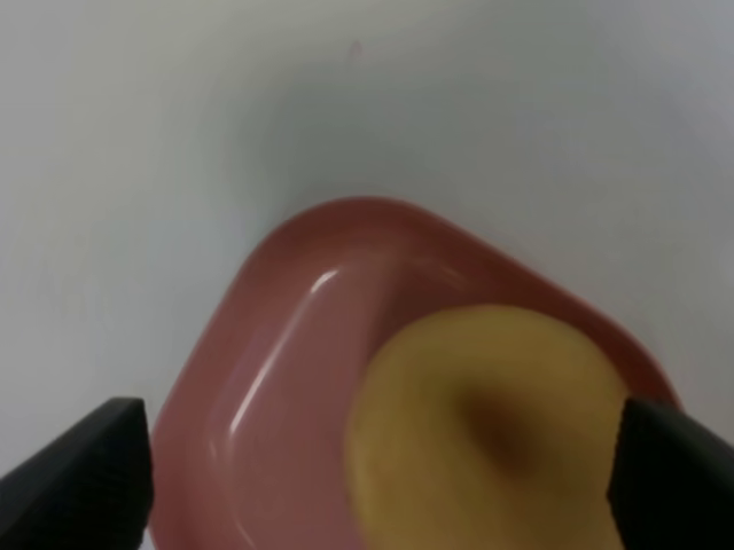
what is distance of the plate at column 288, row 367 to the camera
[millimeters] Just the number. 223
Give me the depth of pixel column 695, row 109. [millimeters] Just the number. 196
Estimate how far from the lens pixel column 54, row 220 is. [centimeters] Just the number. 25.3
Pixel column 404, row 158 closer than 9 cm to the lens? no
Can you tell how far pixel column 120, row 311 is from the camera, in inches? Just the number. 9.5
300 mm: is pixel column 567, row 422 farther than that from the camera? no
